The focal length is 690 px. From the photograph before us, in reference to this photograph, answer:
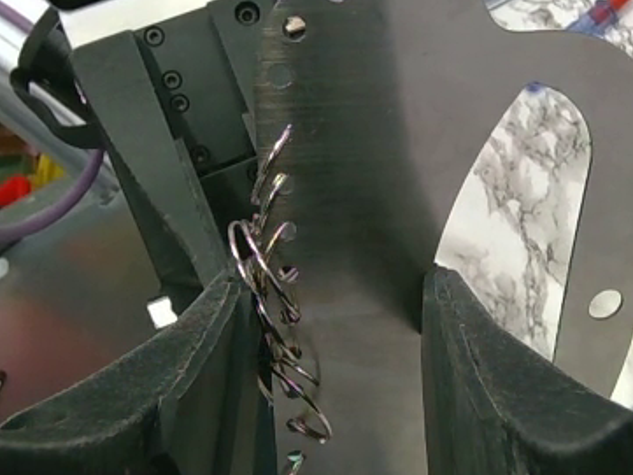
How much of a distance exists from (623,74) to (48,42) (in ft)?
0.802

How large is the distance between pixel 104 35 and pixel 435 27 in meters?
0.156

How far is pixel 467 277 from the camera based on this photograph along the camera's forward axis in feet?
1.649

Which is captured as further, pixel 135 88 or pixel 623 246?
pixel 135 88

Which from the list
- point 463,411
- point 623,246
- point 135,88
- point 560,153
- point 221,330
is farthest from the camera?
point 560,153

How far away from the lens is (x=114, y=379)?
90 millimetres

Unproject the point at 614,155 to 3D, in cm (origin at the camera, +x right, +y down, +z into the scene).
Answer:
(5.7, -1.6, 12.6)

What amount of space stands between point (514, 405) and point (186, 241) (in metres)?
0.121

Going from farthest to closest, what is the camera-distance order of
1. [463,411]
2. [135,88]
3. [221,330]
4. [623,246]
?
1. [135,88]
2. [623,246]
3. [221,330]
4. [463,411]

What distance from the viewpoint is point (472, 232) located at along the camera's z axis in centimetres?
52.0

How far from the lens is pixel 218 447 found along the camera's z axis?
0.313 ft

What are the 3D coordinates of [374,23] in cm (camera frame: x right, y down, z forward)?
(0.9, -3.4, 10.7)

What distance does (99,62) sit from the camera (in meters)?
0.210

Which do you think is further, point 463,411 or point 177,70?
point 177,70

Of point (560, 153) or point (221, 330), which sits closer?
point (221, 330)

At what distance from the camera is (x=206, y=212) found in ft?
0.608

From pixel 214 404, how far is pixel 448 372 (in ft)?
0.107

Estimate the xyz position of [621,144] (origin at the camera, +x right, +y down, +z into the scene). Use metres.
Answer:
(0.058, -0.017, 0.125)

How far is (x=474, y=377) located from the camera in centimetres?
8.5

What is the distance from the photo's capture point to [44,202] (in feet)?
2.911

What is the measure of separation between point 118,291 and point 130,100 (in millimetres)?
534

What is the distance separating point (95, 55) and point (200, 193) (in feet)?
0.197

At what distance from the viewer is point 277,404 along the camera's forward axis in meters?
0.148
